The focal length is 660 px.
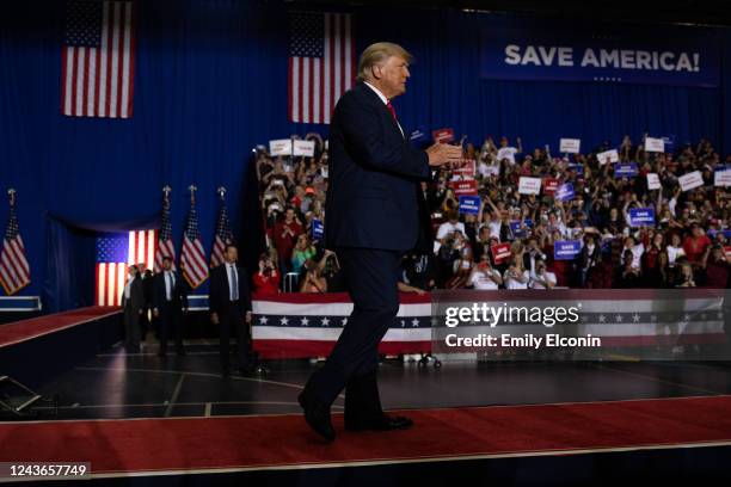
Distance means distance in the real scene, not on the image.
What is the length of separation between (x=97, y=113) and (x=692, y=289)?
11.9m

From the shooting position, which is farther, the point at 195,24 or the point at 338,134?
the point at 195,24

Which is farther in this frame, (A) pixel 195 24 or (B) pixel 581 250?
(A) pixel 195 24

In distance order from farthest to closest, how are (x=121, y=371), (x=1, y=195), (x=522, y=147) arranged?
(x=522, y=147) > (x=1, y=195) > (x=121, y=371)

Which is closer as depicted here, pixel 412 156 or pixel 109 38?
pixel 412 156

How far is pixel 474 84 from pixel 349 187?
14.1m

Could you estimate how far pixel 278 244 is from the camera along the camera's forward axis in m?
11.1

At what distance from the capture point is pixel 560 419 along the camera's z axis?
3.12 m

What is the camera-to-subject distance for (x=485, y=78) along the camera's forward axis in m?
16.2

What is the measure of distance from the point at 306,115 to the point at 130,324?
615 centimetres

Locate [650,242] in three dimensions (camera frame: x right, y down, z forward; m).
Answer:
(4.72, -0.01, 10.97)

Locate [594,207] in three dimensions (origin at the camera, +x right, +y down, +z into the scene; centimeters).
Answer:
(450, -72, 1304)

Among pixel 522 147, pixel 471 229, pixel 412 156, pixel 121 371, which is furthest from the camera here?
pixel 522 147

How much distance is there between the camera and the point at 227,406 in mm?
5492

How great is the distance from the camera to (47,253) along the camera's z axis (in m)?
13.7

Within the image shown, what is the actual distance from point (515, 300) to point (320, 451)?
5867 mm

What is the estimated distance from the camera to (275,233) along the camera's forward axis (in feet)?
36.6

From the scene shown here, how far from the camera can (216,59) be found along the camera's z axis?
14.8 metres

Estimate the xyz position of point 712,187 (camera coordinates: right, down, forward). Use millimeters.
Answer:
(7175, -1149, 13695)

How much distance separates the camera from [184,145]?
47.4 ft

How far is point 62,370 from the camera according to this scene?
22.5ft

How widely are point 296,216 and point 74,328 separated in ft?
15.3

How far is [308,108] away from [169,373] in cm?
845
